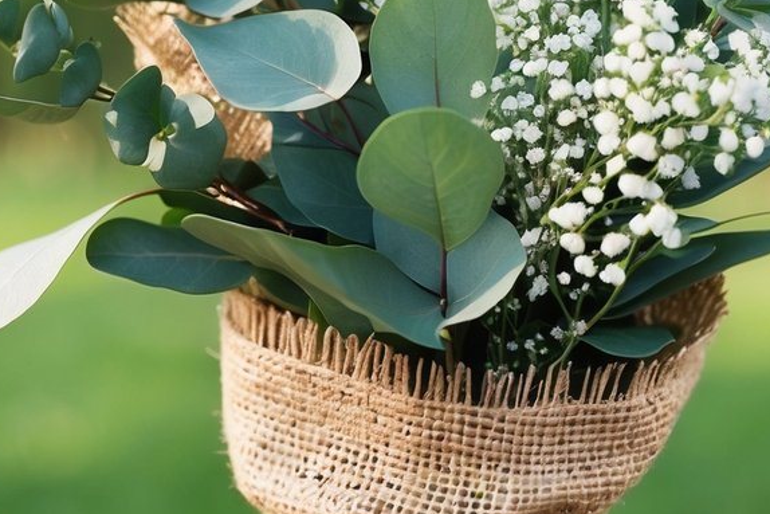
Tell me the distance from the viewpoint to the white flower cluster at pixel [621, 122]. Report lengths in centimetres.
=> 56.8 cm
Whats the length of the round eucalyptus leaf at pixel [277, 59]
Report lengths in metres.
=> 0.041 m
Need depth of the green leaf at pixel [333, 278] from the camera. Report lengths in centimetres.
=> 57.2 cm
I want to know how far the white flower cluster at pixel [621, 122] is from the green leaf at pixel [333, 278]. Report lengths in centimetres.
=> 7.8 cm
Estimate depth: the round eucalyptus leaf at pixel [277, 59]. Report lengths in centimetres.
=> 57.7 cm
